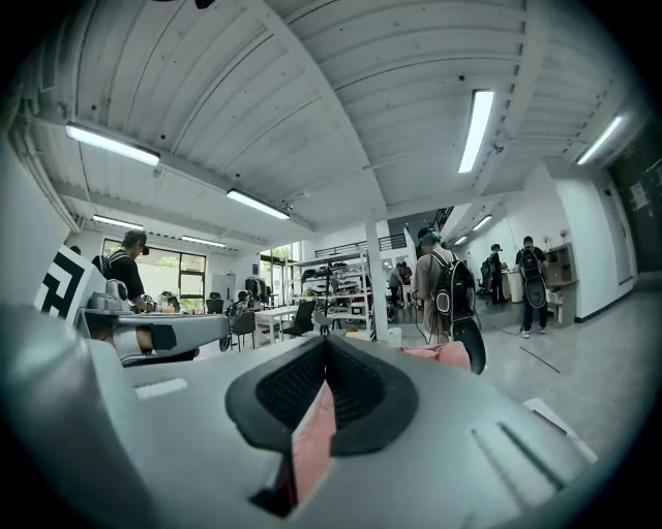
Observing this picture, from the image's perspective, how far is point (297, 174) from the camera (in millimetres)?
2035

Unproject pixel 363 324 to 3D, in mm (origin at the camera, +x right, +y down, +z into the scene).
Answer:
(747, 1368, 3140)

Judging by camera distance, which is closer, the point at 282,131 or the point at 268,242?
the point at 282,131

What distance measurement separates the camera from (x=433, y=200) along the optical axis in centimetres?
266.7

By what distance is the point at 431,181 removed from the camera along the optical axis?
2.224m

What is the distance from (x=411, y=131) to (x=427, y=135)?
238 mm

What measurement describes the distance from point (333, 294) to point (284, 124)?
2661mm

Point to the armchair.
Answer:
(471,342)

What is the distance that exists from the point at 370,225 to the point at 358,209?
43.8 cm

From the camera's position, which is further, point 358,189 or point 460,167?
point 358,189

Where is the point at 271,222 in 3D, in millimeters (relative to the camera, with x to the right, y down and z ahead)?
(-1327, -891, 3479)

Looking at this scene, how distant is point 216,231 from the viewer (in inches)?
132.30

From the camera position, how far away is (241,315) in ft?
7.904

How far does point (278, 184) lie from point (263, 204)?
0.397 meters

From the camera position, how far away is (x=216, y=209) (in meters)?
2.581

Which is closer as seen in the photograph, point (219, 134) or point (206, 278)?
point (219, 134)

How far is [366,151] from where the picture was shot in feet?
5.552

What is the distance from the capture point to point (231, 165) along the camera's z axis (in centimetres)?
166.5
